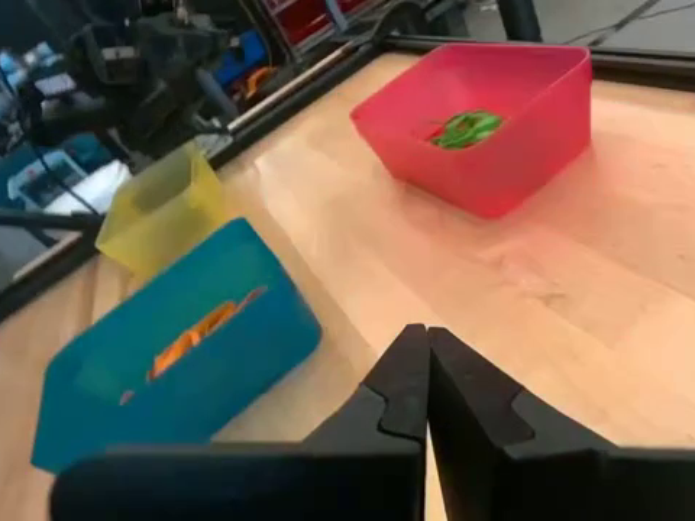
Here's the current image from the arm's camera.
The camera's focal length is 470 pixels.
From where the picture was taken, pixel [199, 395] is about 29.3 centimetres away.
From where the picture was taken, pixel [135, 417] is about 28.5 centimetres away.
From where the picture was taken, pixel [55, 96] is about 70.2 centimetres away.
From where the picture was taken, pixel [61, 130] is about 74.7 centimetres away.
